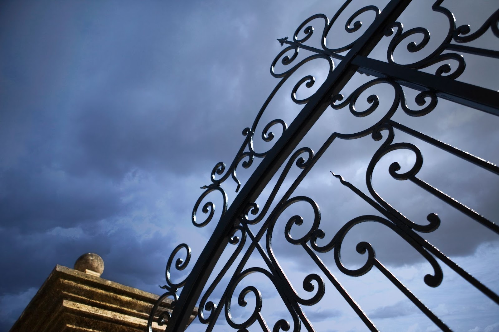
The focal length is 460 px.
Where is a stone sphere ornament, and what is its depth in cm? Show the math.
Location: (89, 264)
Edge pixels: (75, 262), (103, 267)
Span in the image = sqrt((103 - 75)^2 + (267 - 262)^2) = 28 px
Actual span ≈ 30.0 cm
Distance = focal length * actual span / span in the image = 460 * 30.0 / 28 = 492.9 cm
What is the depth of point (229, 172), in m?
4.21
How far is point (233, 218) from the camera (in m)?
3.85
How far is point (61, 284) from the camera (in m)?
4.15
